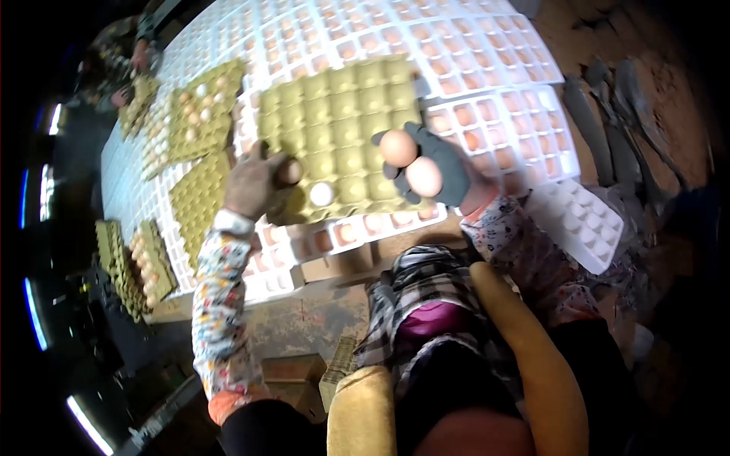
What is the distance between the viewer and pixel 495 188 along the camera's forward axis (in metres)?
0.255

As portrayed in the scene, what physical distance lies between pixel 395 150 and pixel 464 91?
13.26 inches

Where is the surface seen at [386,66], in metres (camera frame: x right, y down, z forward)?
(0.007, -0.278, 0.322)

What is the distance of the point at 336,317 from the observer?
1.441 metres

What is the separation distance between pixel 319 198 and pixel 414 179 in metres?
0.166

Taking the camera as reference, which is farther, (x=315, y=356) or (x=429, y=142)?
(x=315, y=356)

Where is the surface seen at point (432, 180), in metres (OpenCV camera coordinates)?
(0.058, -0.059, 0.258)

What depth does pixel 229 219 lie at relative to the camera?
0.834 ft

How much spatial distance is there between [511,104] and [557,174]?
0.682ft

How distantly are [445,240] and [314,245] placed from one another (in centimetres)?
38.1

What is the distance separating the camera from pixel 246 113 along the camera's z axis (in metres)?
0.502

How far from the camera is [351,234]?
20.20 inches

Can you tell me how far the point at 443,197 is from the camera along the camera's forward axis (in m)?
0.276

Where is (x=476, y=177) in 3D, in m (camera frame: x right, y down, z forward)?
(0.109, -0.063, 0.247)

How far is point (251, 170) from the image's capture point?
287mm

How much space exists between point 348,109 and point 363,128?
0.059 metres

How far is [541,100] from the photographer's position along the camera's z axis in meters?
0.396

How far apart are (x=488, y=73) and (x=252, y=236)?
69.7 centimetres

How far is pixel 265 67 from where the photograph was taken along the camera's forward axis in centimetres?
44.5
